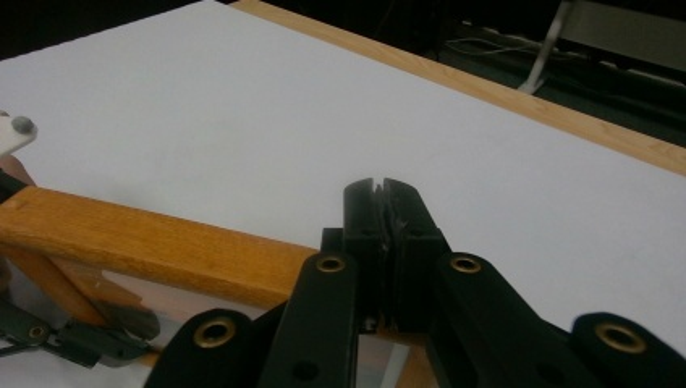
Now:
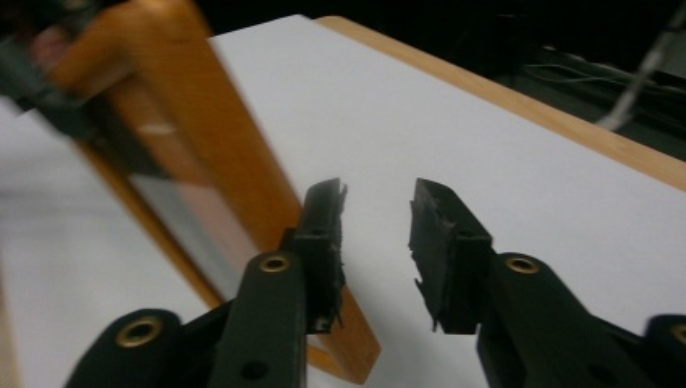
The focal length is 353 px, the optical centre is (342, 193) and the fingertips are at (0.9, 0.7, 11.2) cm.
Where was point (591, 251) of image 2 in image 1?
[524, 212]
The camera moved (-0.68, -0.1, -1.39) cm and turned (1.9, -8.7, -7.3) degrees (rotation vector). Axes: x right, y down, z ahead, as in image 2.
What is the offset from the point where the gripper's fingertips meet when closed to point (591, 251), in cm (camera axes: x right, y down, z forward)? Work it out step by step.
In image 1: (524, 212)
Lens distortion: small
Corrected for the turn = (524, 212) rotated by (-1.9, 8.7, 7.3) degrees = (594, 255)
Disparity in y = 255 - 251 = 4 px, too small to triangulate
Depth ≈ 27.9 cm
Right of the camera ≈ 19.9 cm
Down from the camera ≈ 4.6 cm
Offset = (right, down, depth) - fingertips = (19.9, 4.6, 27.9) - (0.9, 0.7, 11.2) = (19.0, 3.9, 16.7) cm
Between the fingers? no
